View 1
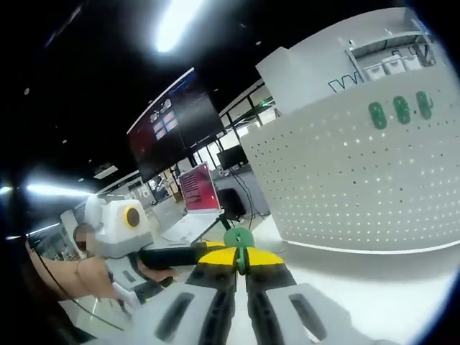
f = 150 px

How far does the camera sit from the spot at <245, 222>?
2.63 meters
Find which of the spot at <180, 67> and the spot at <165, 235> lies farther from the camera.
the spot at <180, 67>
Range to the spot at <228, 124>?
5.04 meters
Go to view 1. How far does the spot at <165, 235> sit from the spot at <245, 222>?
2.03 meters
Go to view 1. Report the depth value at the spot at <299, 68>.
2.07 meters
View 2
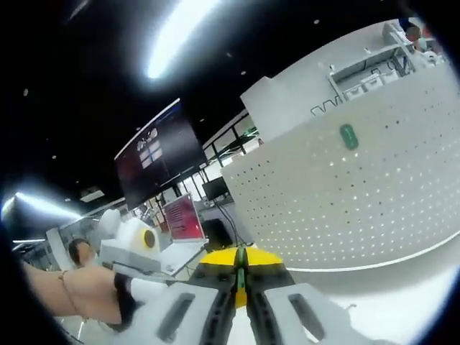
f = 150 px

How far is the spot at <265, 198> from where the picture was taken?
0.37 meters
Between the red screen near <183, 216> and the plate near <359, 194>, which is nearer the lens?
the plate
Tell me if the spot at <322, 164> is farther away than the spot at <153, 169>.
no
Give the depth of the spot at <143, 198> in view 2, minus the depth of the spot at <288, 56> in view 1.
-1.37 meters
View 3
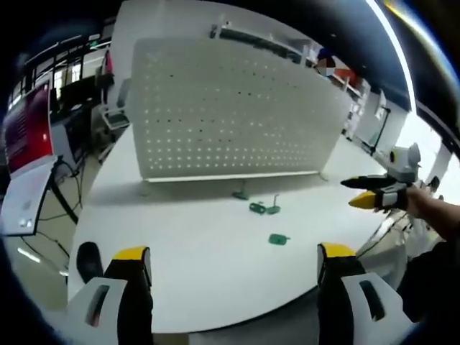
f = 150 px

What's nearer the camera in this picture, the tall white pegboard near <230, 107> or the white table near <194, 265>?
the white table
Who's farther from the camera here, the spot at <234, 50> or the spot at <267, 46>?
the spot at <267, 46>
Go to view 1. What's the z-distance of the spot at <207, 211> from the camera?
0.77 meters
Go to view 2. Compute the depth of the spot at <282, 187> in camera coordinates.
0.33 meters
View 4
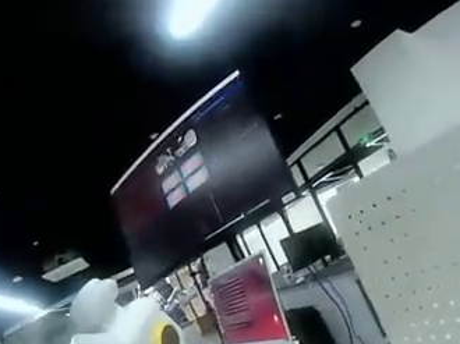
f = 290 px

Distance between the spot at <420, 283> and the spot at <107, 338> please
0.35 meters
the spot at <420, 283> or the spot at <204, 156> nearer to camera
the spot at <420, 283>
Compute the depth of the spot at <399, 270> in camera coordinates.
0.32 meters
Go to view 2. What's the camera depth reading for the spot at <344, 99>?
1.42 meters
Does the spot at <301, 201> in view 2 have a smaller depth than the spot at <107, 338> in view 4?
no
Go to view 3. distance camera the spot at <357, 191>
0.57 meters
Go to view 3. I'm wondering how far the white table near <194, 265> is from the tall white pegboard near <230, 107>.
0.35 meters
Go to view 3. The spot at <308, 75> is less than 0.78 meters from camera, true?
yes
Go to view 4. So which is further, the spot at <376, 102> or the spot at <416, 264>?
the spot at <376, 102>
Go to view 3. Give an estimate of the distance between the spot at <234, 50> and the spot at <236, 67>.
0.04 meters
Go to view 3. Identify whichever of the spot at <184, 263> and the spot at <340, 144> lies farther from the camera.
the spot at <340, 144>
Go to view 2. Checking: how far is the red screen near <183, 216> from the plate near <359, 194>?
0.75 meters
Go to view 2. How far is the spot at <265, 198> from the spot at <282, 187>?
0.06 meters
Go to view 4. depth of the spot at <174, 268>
0.80 meters
